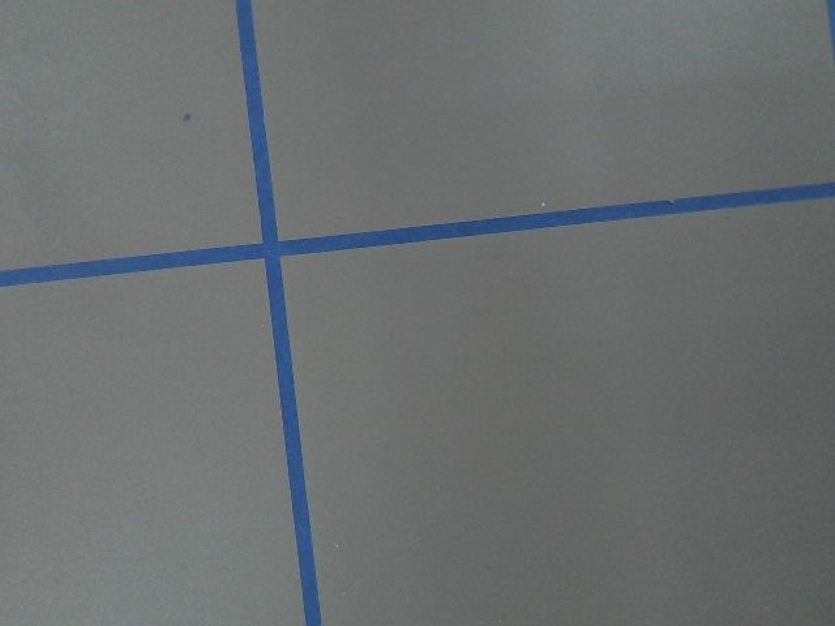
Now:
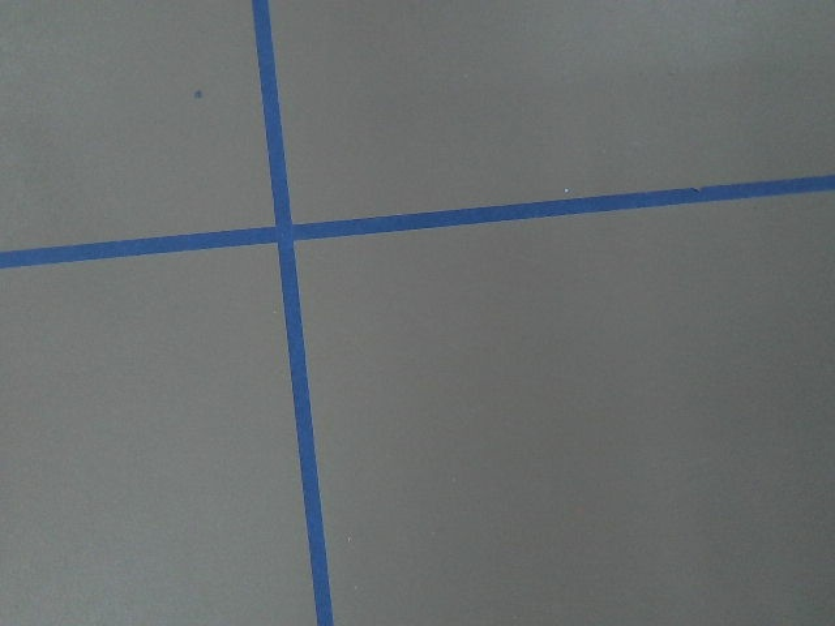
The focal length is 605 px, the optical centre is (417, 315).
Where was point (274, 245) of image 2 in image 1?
[261, 261]
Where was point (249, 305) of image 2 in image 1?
[238, 319]
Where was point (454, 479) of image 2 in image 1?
[439, 486]
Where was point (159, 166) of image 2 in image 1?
[150, 186]
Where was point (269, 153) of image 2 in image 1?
[256, 172]
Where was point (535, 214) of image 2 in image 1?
[513, 227]
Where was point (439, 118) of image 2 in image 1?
[419, 136]
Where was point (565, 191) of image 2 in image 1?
[542, 204]
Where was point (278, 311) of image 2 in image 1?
[266, 324]
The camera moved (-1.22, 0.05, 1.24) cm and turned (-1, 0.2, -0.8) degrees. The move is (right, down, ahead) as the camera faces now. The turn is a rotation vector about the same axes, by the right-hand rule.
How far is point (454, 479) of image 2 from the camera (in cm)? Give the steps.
Match in image 1: (439, 486)
Lens distortion: small
With the camera's turn undone = (439, 486) rotated by (1, -0.2, 0.8) degrees = (434, 475)
Parallax in x = 434 - 454 = -20 px
Pixels from centre = 434 - 417 = 17 px
Depth = (focal length × move right - pixels from centre × move ahead) / parallax = (605 × (-1.22) - 17 × 1.24) / (-20) = (-738.1 - 21.08) / (-20) = -759.18 / (-20) = 38.0 cm
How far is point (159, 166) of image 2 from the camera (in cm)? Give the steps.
Match in image 1: (150, 186)
Lens distortion: small
With the camera's turn undone = (150, 186) rotated by (1, -0.2, 0.8) degrees = (148, 171)
Parallax in x = 148 - 159 = -11 px
Pixels from centre = 148 - 417 = -269 px
Depth = (focal length × move right - pixels from centre × move ahead) / parallax = (605 × (-1.22) - (-269) × 1.24) / (-11) = (-738.1 - (-333.56)) / (-11) = -404.54 / (-11) = 36.8 cm
